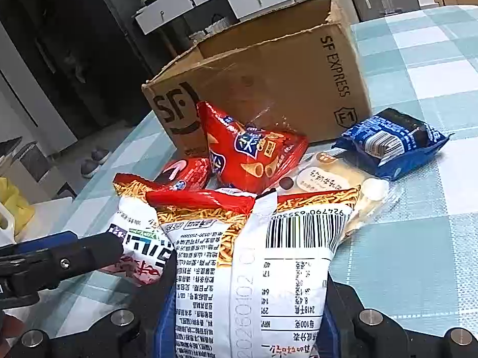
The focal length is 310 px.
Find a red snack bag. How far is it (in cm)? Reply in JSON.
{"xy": [248, 157], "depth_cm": 26.1}
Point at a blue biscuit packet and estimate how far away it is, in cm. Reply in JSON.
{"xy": [393, 143], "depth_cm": 20.4}
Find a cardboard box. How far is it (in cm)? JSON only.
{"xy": [282, 70], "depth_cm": 25.5}
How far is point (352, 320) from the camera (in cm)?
7.9
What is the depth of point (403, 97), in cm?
30.0
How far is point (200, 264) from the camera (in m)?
0.106
